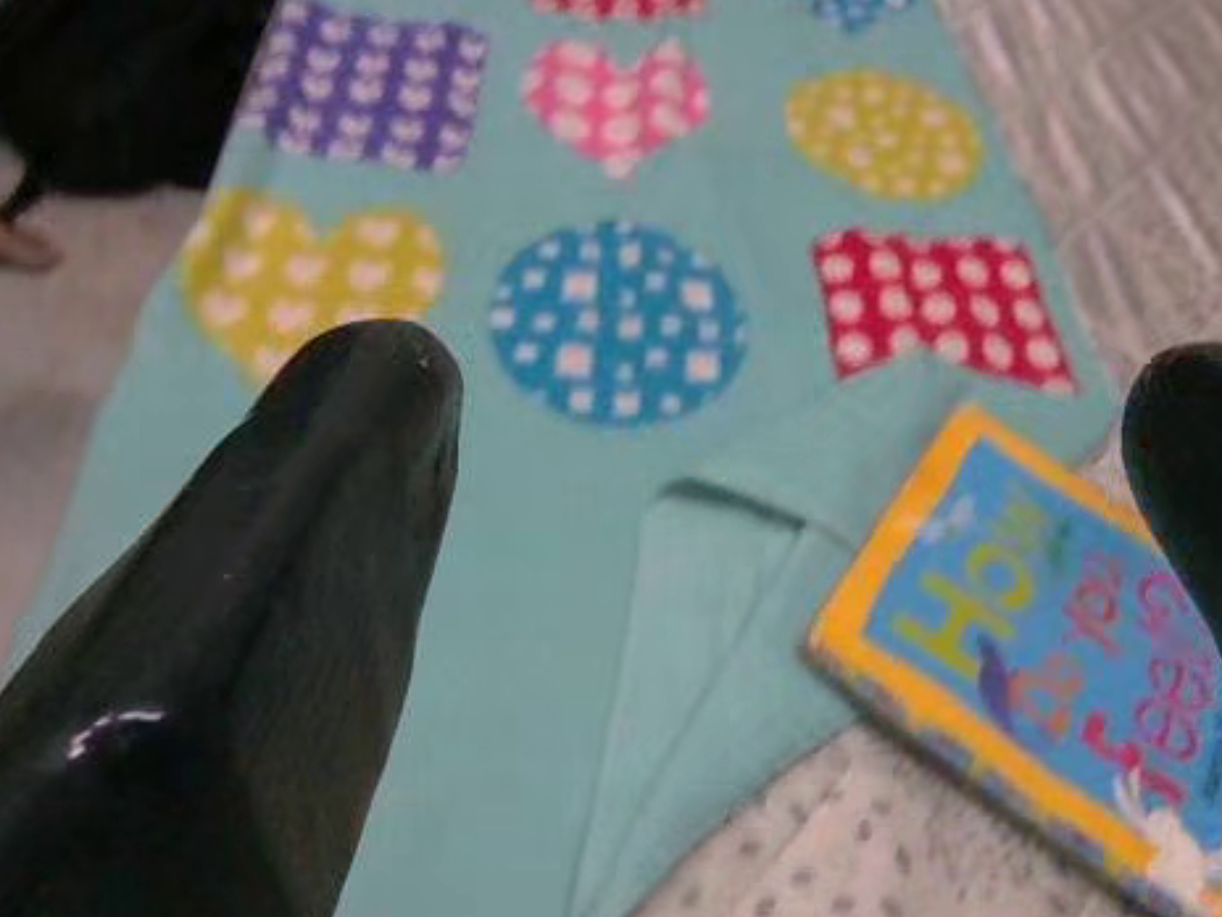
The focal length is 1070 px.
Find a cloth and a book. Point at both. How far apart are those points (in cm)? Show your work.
Cloth: at (720, 241), depth ≈ 57.6 cm
Book: at (1007, 617), depth ≈ 43.9 cm
Gap in the image plane ≈ 20.4 cm
Depth gap = 57.6 − 43.9 = 13.7 cm
Straight-line distance = √(gap in the image plane² + depth gap²) = √(20.4² + 13.7²) = 24.6 cm
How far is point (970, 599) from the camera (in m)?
0.44
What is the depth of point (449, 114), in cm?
60.2
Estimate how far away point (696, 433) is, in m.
0.48
